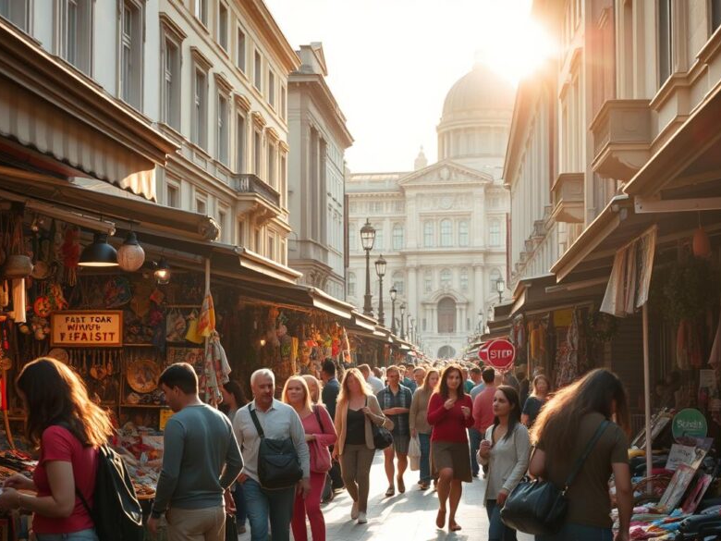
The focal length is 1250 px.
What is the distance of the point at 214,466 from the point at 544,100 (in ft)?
123

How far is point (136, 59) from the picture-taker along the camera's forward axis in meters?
25.4

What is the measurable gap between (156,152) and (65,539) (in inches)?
132

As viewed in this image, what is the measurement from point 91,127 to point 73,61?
14.8 m

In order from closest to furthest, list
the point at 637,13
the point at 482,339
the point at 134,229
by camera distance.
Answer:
the point at 134,229 → the point at 637,13 → the point at 482,339

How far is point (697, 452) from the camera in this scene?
12366 millimetres

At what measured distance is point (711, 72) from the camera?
47.1 feet

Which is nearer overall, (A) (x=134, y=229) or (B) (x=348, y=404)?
(A) (x=134, y=229)

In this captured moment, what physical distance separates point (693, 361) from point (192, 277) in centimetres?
564

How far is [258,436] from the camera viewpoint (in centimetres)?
1006

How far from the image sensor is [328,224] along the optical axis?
65613mm

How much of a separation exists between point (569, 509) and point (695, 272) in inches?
272

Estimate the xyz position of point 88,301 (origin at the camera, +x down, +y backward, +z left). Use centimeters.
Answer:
(31, -1288, 281)

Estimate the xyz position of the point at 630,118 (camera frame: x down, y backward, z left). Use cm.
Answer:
(-217, -1797, -388)

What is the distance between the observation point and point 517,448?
415 inches

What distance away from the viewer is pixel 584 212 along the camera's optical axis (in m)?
27.5

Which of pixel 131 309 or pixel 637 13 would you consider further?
pixel 637 13

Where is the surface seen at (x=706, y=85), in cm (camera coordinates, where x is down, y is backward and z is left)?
(-217, -1469, -406)

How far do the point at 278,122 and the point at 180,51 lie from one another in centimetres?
1603

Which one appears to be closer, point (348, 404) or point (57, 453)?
point (57, 453)

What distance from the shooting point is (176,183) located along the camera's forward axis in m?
30.3

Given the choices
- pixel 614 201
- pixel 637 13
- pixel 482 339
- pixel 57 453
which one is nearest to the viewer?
pixel 57 453

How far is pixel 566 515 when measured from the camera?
6.94 meters
